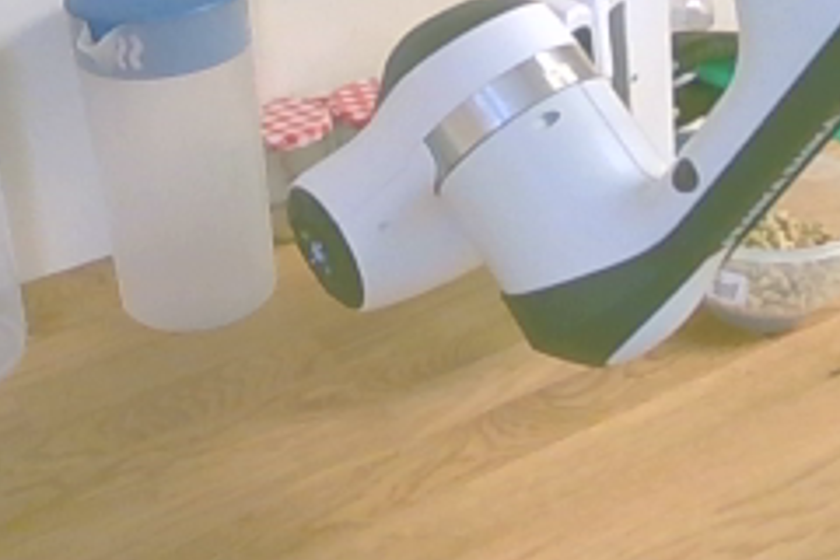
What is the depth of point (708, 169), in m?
0.554
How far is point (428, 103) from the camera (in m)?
0.637
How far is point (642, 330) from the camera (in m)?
0.606
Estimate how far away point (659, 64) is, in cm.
80.4
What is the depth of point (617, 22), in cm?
77.4
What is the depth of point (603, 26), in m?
0.750
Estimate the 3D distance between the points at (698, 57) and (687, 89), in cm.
2.0
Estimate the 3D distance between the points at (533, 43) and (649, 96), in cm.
19.5
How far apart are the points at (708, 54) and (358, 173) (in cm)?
28.3
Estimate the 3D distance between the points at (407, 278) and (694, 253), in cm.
16.0
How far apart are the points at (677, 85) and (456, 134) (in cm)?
24.9
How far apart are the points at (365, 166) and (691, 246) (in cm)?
16.5
